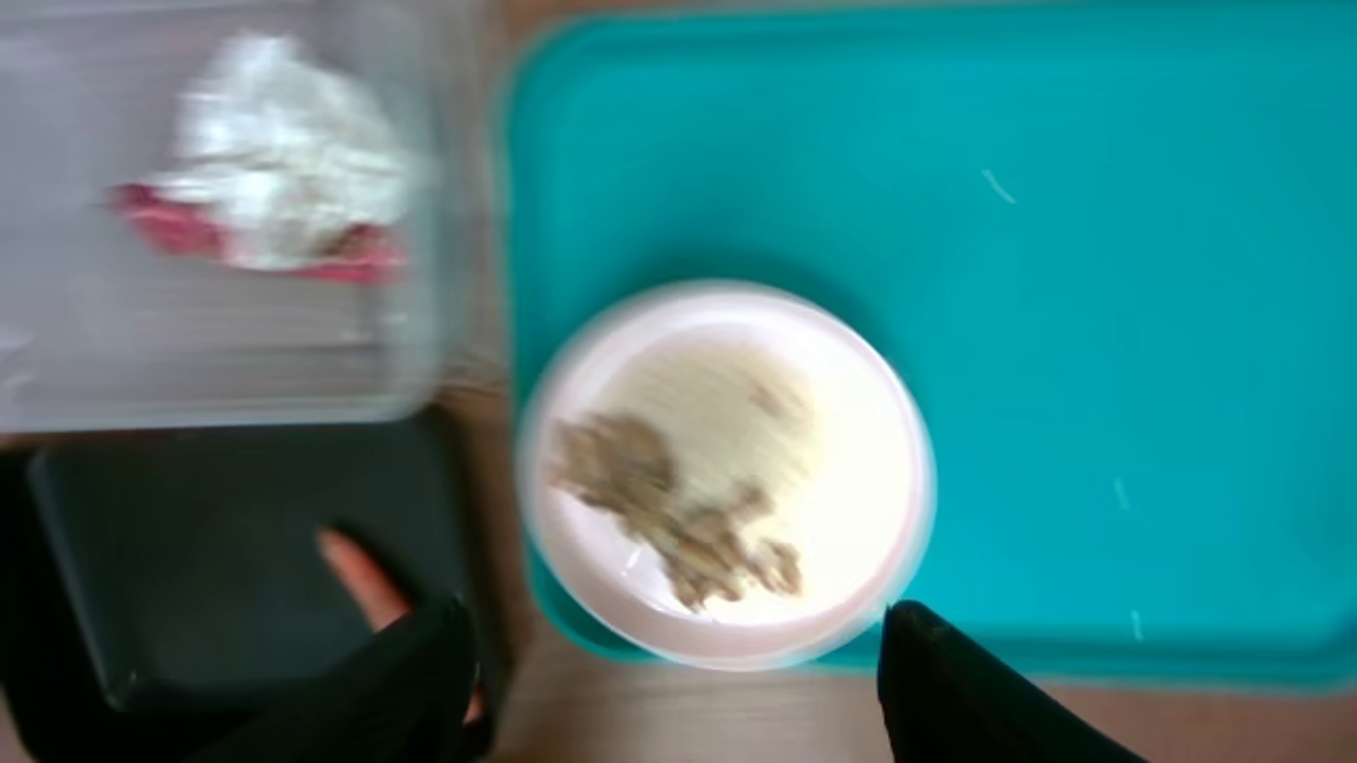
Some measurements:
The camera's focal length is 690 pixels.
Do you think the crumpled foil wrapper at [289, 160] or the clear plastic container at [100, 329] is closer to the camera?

the crumpled foil wrapper

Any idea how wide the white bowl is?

about 7.7 inches

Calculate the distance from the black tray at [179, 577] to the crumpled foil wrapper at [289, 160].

about 10.1 inches

